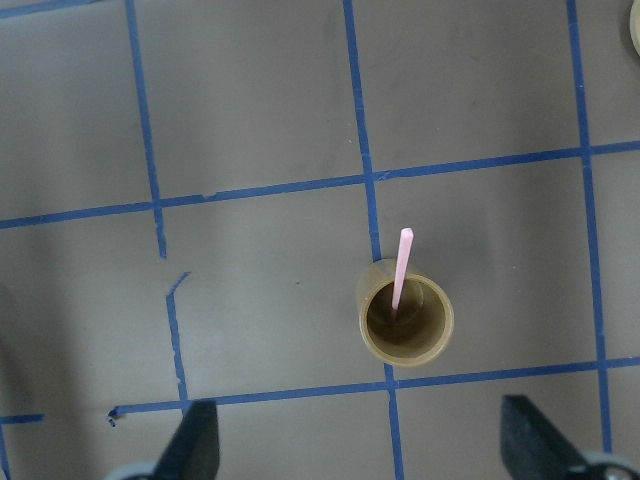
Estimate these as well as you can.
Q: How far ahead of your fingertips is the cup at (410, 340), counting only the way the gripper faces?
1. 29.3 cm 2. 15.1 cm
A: 1
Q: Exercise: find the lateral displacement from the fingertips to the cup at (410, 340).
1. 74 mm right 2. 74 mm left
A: 1
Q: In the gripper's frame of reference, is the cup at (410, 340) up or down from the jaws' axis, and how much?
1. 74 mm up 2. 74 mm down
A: 2
